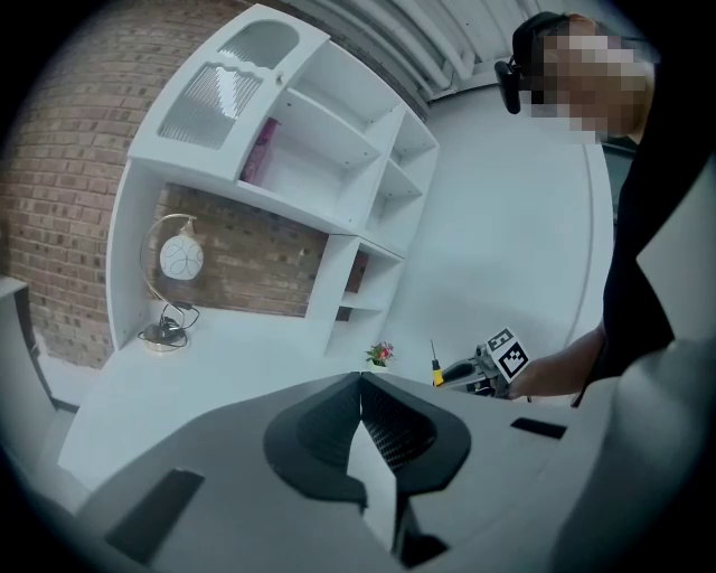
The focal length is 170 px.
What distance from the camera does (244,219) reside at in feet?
1.97

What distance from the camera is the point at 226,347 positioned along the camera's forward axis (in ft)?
1.63

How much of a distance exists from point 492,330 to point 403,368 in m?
0.51

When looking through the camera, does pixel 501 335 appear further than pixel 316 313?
No

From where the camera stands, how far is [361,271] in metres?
0.97

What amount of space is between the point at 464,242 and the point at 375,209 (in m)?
0.50

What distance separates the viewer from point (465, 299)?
0.71 m

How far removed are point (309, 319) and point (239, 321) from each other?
307 millimetres

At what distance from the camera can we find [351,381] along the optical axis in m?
0.10

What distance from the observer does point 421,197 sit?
73.5cm

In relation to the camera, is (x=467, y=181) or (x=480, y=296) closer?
(x=480, y=296)

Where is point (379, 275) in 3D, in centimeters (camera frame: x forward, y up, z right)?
(86.6, 5.7, 11.0)

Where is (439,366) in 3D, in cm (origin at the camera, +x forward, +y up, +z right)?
(31.2, -16.6, 16.7)

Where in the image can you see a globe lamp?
[181, 257]

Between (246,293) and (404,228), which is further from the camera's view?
(404,228)

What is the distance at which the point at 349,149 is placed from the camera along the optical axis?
1.819 ft

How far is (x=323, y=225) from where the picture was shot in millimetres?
600

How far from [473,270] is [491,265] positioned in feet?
0.28

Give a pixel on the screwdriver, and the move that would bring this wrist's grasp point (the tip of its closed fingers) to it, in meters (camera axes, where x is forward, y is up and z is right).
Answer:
(439, 370), offset (0.199, -0.121, 0.159)
